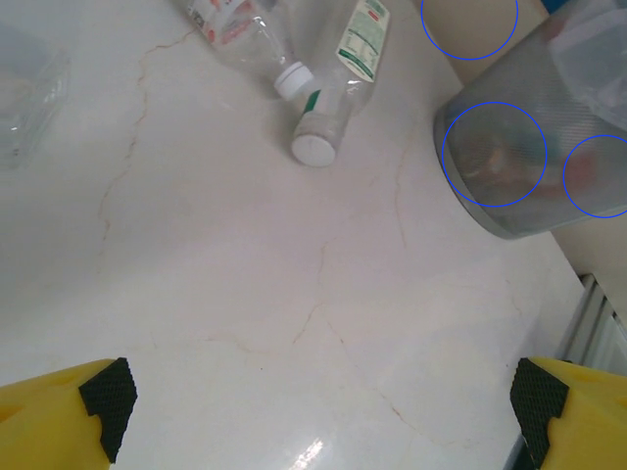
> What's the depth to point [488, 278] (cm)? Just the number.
44.7
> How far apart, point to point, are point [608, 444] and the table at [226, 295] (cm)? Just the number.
23.0
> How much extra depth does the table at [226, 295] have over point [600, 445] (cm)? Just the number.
20.0
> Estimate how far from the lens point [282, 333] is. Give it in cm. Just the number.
28.0
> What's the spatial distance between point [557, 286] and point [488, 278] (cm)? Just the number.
16.7
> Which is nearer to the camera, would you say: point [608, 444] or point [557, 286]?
point [608, 444]
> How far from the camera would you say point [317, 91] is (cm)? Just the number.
33.2
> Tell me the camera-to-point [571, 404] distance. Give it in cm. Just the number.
7.2
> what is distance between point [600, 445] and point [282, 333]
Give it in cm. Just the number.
22.8
